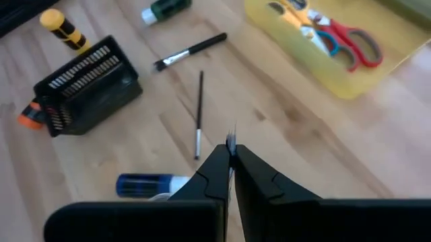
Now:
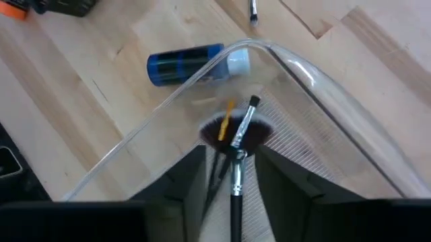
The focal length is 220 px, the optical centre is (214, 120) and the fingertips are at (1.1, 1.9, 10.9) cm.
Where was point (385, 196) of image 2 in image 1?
out of view
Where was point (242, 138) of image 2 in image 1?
out of view
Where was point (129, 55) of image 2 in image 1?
[107, 167]
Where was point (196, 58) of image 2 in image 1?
[151, 180]
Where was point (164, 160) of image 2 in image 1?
out of view
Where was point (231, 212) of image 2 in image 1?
out of view
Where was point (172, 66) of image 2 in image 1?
[134, 185]
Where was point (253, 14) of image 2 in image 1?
[196, 156]
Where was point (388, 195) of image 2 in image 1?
out of view
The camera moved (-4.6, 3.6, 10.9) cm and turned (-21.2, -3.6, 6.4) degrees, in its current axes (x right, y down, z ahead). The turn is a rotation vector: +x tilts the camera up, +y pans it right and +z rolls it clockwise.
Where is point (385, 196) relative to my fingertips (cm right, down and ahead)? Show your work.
Same point in image 1: out of view, so can't triangulate
Estimated depth ≈ 19.6 cm
Right of the camera ≈ 15.5 cm
Down from the camera ≈ 6.9 cm
From the fingertips = (right, down, depth) - fingertips = (15.5, 6.9, 19.6) - (1.1, 1.9, 10.9) = (14.4, 5.0, 8.7) cm
Would the fingertips close on that exact spot? no
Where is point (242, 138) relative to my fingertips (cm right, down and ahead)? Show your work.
Same point in image 1: out of view, so can't triangulate
Estimated depth ≈ 21.0 cm
Right of the camera = (x - centre x) * depth / focal length = (242 - 214) * 21.0 / 220 = 2.7 cm
Down from the camera = (y - centre y) * depth / focal length = (138 - 120) * 21.0 / 220 = 1.7 cm
From the fingertips = (right, down, depth) - fingertips = (2.7, 1.7, 21.0) - (1.1, 1.9, 10.9) = (1.6, -0.2, 10.1) cm
Would the fingertips close on that exact spot? no
